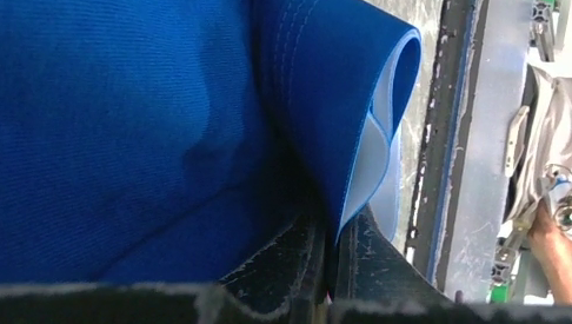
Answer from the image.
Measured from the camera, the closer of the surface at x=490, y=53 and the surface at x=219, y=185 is the surface at x=219, y=185.
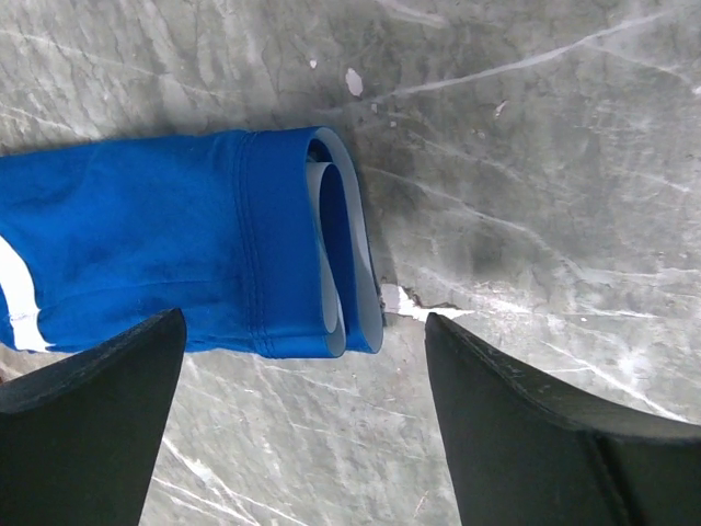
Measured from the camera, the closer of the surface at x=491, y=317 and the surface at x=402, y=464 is the surface at x=491, y=317.
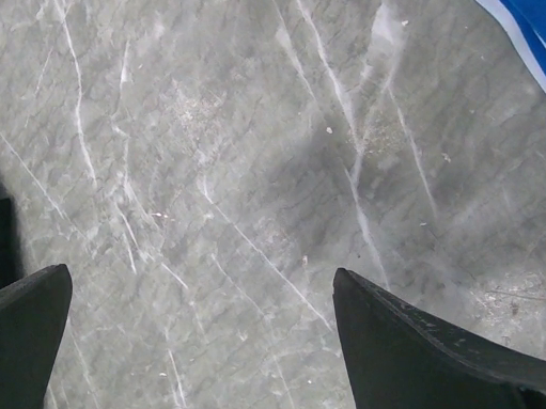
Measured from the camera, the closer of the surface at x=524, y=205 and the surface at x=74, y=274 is the surface at x=524, y=205.
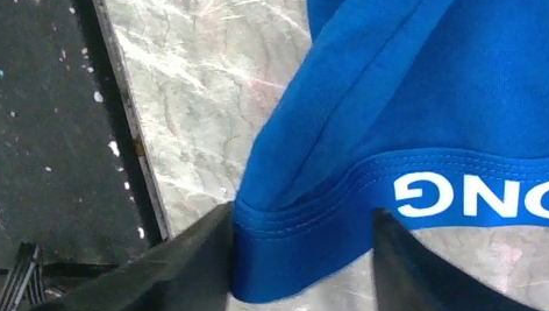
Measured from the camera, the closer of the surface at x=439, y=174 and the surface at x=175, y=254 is the surface at x=175, y=254.
